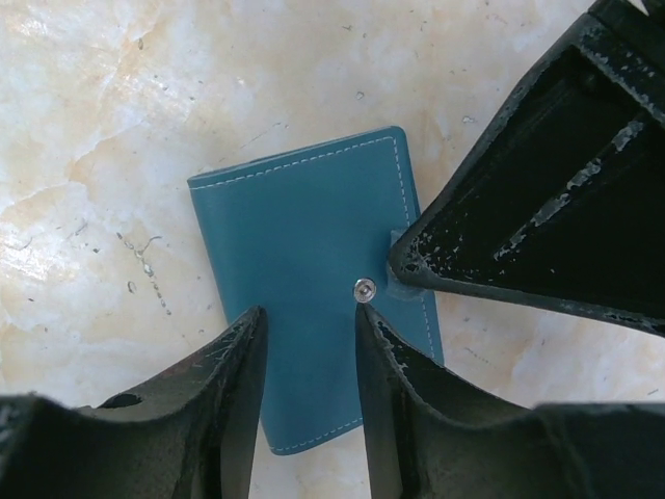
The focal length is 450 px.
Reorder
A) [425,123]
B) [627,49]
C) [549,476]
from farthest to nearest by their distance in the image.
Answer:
1. [425,123]
2. [627,49]
3. [549,476]

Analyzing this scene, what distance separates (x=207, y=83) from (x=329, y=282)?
2.98 inches

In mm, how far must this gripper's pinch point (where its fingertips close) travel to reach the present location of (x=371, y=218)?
38

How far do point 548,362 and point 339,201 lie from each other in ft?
0.465

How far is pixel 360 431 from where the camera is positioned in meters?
0.189

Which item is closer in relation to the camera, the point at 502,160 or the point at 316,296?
the point at 502,160

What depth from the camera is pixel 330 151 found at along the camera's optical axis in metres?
0.146

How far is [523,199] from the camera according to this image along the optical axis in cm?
11.0

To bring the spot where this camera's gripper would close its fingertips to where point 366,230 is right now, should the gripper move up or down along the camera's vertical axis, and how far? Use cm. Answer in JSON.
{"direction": "up", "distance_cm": 2.8}

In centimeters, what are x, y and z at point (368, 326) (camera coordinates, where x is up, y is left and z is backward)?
(-2.1, -1.0, -12.3)

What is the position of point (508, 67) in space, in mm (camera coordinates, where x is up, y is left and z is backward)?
(72, -69, -178)

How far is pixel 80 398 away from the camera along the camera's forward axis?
0.489 ft

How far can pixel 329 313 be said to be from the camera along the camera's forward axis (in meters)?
0.155

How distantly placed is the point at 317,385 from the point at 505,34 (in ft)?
0.495

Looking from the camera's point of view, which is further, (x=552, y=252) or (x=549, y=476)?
(x=552, y=252)

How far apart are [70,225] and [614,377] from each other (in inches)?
10.25

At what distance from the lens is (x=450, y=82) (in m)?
0.171

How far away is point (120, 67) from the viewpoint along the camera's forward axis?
0.134 metres

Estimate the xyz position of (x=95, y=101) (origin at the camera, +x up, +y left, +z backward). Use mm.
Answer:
(45, 72, -134)

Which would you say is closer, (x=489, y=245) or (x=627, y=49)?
(x=627, y=49)

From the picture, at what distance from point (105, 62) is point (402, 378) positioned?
12.4 centimetres

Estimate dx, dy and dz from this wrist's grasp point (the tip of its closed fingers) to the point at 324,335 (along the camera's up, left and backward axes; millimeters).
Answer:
(-8, -5, -7)

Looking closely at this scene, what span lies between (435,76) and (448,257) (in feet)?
0.261

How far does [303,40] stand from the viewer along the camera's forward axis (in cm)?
15.1

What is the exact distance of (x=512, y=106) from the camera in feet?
0.336

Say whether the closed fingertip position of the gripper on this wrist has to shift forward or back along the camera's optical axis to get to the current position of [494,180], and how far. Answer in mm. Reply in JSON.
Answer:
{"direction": "back", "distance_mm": 34}

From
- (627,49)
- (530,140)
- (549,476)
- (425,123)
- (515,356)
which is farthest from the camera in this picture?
(515,356)
